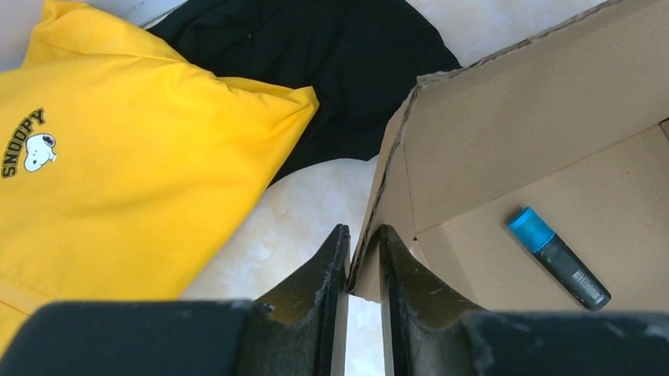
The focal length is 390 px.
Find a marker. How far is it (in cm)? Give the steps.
Pixel: (557, 257)
Edges: (515, 215), (604, 304)
Size in pixels = √((604 - 515)² + (304 - 215)²) = 126 px
True size ≈ 10.6 cm
Depth = focal length × true size / size in pixels = 390 × 10.6 / 126 = 32.8 cm
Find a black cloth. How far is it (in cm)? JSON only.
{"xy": [328, 51], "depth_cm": 35.8}
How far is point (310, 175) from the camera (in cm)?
36.4
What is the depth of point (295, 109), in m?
0.320
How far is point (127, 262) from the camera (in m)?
0.308
